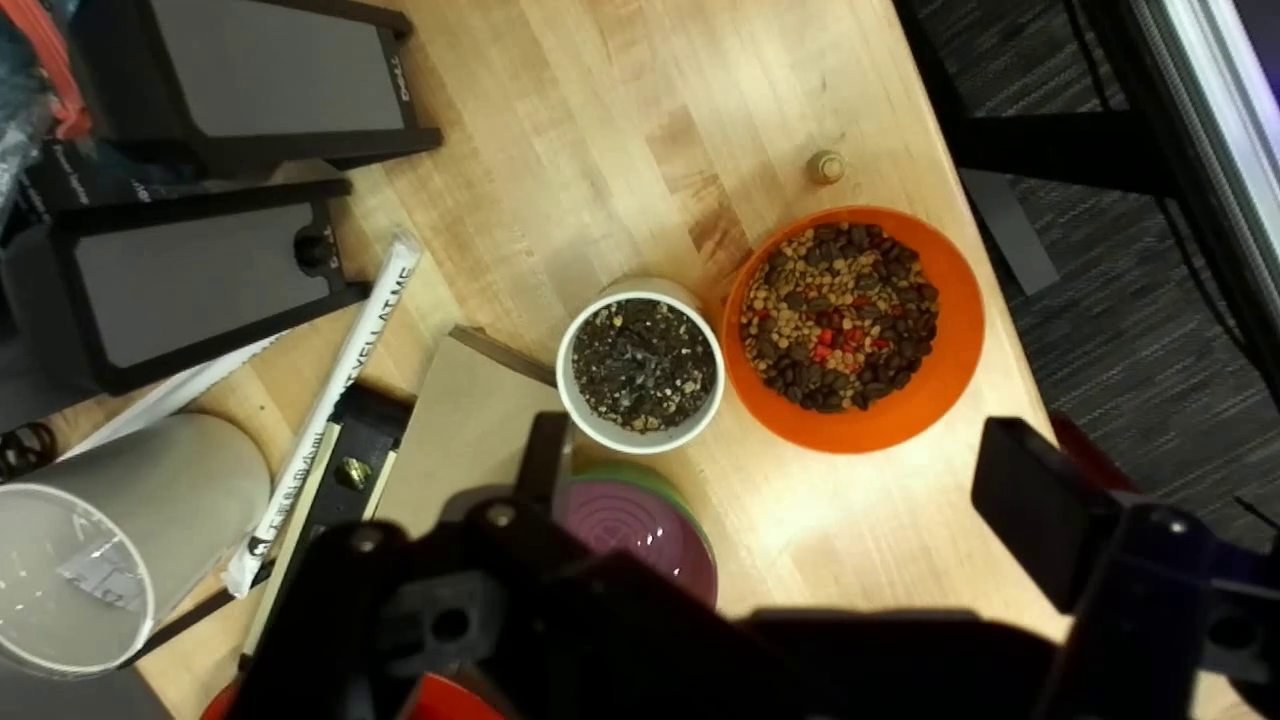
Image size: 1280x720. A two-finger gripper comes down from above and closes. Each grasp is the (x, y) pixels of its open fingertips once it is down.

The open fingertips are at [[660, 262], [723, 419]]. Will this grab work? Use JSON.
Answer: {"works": true}

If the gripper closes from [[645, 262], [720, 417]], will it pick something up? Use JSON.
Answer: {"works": true}

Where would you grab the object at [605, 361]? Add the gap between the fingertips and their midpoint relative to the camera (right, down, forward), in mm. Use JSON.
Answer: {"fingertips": [[673, 261], [716, 425]], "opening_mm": 90, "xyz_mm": [28, -7, 375]}

